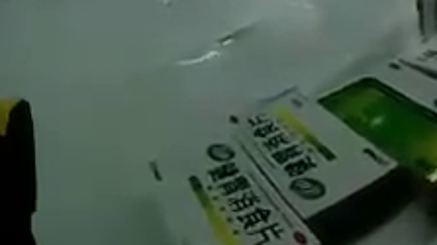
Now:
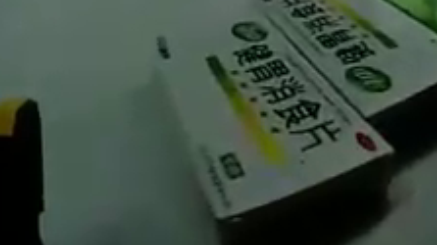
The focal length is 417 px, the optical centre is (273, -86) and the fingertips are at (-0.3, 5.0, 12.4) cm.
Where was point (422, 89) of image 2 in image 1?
[349, 194]
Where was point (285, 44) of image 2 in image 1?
[247, 161]
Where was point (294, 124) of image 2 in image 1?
[250, 227]
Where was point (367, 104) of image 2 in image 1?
[305, 209]
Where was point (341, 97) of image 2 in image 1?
[286, 203]
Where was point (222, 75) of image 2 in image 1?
[200, 190]
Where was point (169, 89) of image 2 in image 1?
[161, 205]
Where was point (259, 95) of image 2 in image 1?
[226, 205]
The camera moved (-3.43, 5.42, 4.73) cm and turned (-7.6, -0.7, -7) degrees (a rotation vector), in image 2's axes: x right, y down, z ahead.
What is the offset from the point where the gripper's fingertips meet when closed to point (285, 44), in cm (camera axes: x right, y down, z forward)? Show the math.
Match in image 1: (247, 161)
Lens distortion: too large to triangulate
Estimated depth ~ 18.7 cm
Right of the camera ~ 0.5 cm
Down from the camera ~ 6.0 cm
From the fingertips = (right, down, depth) - fingertips = (0.5, 6.0, 18.7) - (-0.3, 5.0, 12.4) = (0.8, 1.0, 6.3) cm
Between the fingers? no
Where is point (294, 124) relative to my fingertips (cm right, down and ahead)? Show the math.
Match in image 1: (250, 227)
Lens distortion: too large to triangulate
Estimated depth ~ 13.5 cm
Right of the camera ~ 0.7 cm
Down from the camera ~ 7.5 cm
From the fingertips = (right, down, depth) - fingertips = (0.7, 7.5, 13.5) - (-0.3, 5.0, 12.4) = (1.0, 2.5, 1.1) cm
Between the fingers? no
